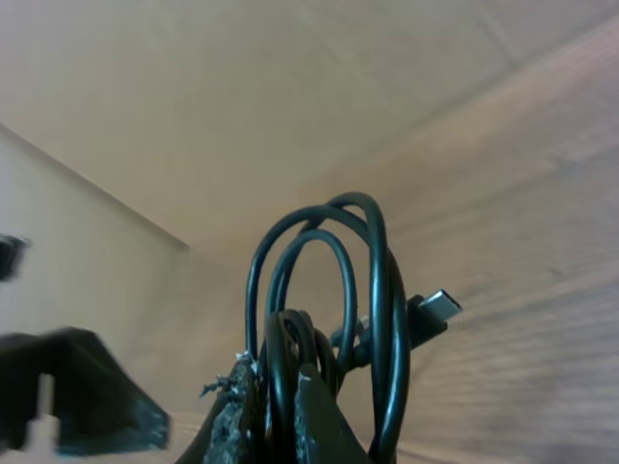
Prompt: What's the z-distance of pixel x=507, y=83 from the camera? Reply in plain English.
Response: Around 44.3 cm.

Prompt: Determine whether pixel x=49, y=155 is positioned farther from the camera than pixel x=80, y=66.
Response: yes

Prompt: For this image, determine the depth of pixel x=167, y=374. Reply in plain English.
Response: Close to 73.5 cm.

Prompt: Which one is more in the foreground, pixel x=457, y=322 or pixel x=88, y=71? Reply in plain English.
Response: Should be pixel x=457, y=322.

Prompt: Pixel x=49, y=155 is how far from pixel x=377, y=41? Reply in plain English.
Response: Around 75.0 cm, point to point.

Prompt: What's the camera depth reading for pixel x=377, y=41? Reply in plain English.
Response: Roughly 46.8 cm from the viewpoint.

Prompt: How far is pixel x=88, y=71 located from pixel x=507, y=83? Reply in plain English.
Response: That's roughly 59.0 cm.

